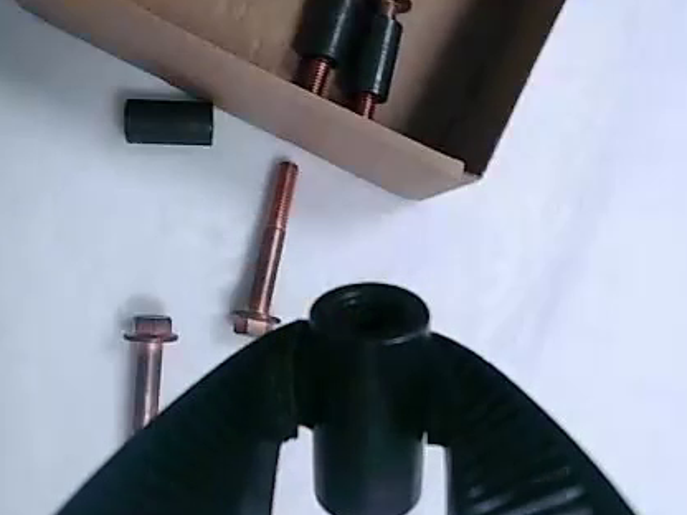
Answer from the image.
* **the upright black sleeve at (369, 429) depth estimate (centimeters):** 12.7
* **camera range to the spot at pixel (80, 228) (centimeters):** 30.6
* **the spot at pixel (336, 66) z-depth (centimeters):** 31.3
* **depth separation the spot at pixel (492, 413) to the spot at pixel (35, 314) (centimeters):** 19.0
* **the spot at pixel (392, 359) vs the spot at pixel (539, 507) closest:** spot at pixel (539, 507)
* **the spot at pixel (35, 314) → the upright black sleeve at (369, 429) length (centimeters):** 21.5
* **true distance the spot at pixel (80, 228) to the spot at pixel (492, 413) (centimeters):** 23.5
